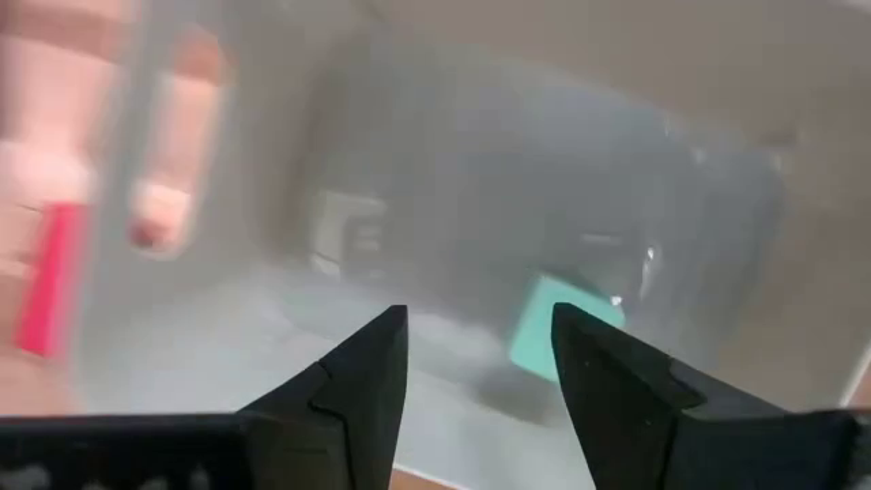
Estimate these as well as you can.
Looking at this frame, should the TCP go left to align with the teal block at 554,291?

No

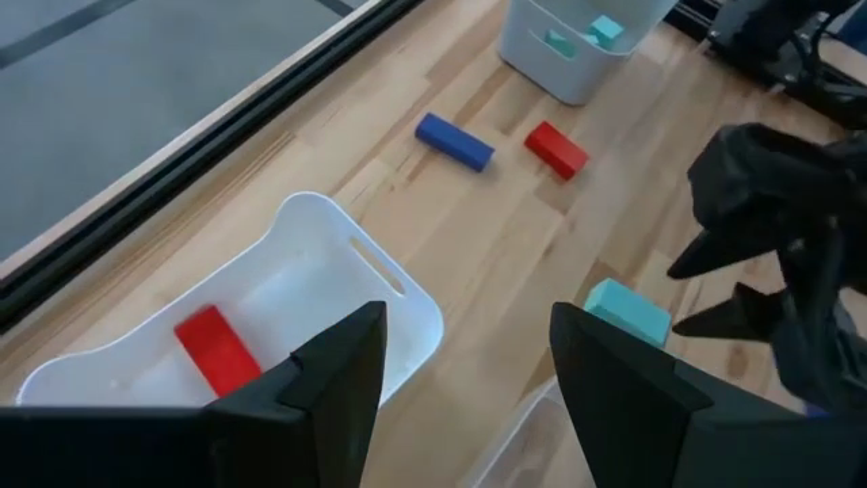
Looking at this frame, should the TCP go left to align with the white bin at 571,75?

No

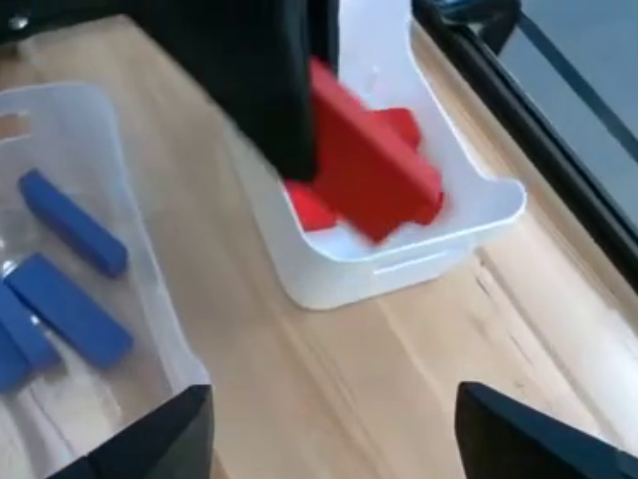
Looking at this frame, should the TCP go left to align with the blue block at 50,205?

Yes

